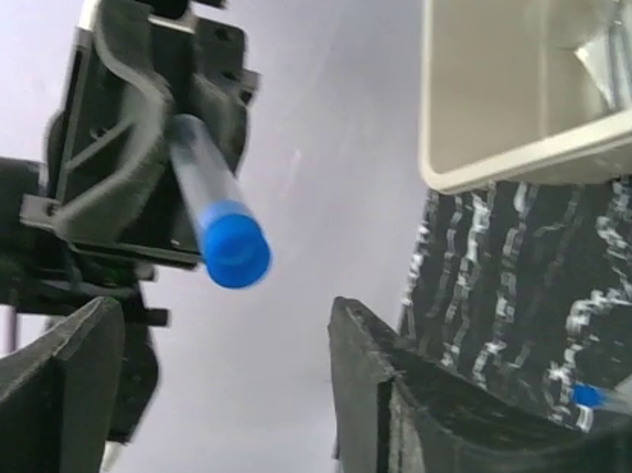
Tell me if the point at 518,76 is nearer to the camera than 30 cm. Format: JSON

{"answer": false}

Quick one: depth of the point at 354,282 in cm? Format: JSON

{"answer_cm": 81.1}

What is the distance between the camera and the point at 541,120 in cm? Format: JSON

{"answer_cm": 52.8}

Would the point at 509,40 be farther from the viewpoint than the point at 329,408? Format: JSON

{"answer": false}

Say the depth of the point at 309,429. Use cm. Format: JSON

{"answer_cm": 84.0}

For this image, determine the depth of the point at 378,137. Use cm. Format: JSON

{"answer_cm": 77.6}

